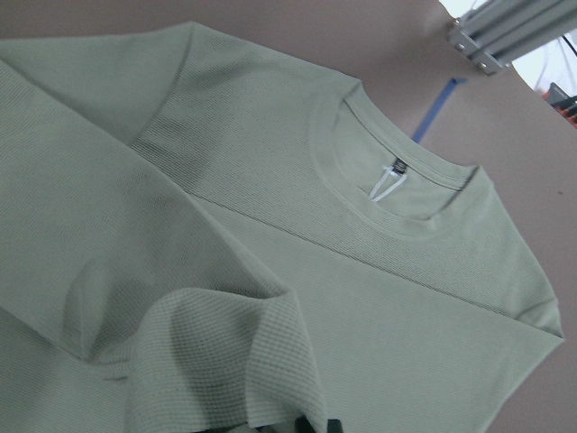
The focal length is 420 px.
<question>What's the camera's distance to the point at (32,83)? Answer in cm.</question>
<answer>Roughly 34.2 cm.</answer>
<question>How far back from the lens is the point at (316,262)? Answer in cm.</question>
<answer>I'd say 39.7 cm.</answer>
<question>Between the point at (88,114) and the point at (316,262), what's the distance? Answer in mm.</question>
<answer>They're about 237 mm apart.</answer>
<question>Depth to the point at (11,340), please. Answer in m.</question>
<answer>Somewhere near 0.327 m.</answer>
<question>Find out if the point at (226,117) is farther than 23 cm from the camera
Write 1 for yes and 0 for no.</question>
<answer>1</answer>
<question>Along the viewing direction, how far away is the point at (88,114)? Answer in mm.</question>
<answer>I'd estimate 352 mm.</answer>
